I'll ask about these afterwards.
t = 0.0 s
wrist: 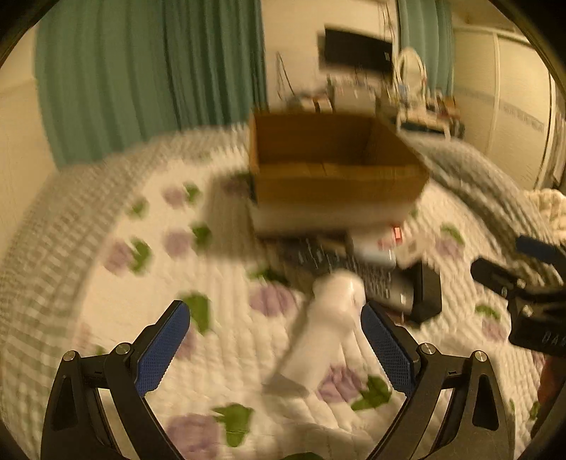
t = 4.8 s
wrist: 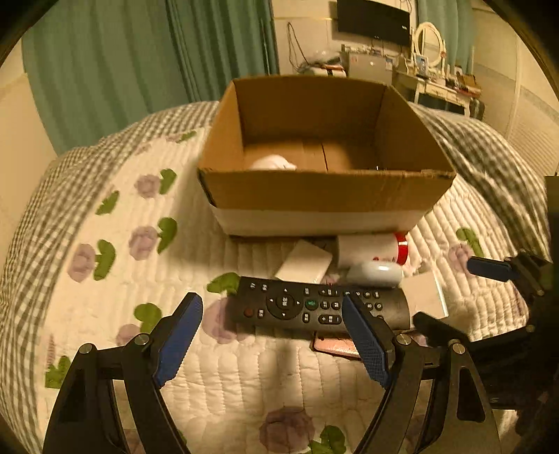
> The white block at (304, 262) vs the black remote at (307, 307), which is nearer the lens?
The black remote.
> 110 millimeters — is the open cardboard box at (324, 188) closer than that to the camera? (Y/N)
N.
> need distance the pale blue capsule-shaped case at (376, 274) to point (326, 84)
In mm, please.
246 millimeters.
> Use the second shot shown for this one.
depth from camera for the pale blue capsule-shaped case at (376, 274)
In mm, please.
168 millimeters.
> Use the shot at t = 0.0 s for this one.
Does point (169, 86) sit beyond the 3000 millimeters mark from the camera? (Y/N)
N.
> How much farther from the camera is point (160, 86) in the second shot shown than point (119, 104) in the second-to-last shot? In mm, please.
347 millimeters.
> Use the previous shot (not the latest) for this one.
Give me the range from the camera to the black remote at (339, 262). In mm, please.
220 millimeters.
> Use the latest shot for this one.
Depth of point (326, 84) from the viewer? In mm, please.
227 millimeters.
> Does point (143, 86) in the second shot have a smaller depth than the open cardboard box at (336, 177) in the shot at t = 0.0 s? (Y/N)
N.
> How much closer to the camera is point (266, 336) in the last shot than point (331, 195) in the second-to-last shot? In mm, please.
51 millimeters.
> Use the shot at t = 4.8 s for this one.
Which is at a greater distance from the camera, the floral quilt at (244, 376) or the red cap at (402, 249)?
The red cap.
